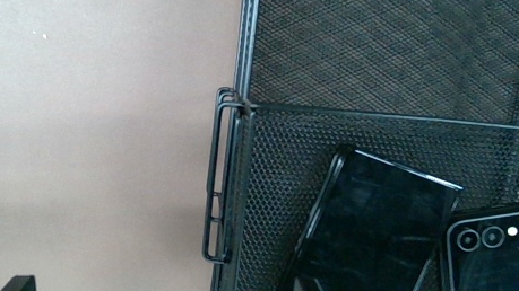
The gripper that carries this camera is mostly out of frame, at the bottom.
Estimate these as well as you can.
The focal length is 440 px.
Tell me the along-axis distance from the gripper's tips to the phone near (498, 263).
The phone near (498, 263): 6.8 cm.
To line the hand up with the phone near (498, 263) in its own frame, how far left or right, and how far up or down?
Go 17.4 cm right and 2.1 cm down.
